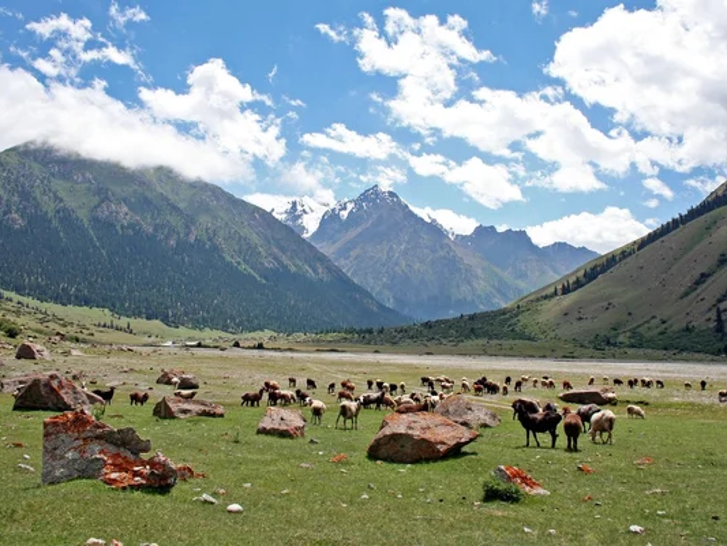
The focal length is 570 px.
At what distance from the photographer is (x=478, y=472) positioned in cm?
2204

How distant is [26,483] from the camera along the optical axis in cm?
1793

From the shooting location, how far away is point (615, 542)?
45.8 feet

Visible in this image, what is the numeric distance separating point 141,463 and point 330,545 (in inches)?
314

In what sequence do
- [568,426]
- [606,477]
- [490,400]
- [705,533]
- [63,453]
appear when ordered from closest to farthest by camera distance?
1. [705,533]
2. [63,453]
3. [606,477]
4. [568,426]
5. [490,400]

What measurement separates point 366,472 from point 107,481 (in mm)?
9093

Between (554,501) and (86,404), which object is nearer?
(554,501)

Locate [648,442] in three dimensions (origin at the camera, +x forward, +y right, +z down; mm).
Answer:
(29900, 15106, 9012)

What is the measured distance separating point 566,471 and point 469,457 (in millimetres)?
3911

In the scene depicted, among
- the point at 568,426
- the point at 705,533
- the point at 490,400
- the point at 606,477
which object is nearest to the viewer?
the point at 705,533

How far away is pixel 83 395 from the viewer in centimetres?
3681

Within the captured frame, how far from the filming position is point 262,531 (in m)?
14.2

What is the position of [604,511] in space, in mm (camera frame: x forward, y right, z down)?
(16772, 7162, 7067)

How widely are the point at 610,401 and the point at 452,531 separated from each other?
147ft

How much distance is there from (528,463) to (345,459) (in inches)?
304

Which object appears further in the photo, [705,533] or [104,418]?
[104,418]

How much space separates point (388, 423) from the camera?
25.9 meters

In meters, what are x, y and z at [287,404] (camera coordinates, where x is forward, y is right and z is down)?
(47.00, -6.23, 10.79)

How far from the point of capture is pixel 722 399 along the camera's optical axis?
2239 inches

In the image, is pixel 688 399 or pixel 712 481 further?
pixel 688 399

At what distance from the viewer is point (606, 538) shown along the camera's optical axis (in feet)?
46.9

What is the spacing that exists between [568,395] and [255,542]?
157 feet

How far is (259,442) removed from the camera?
27.5 meters
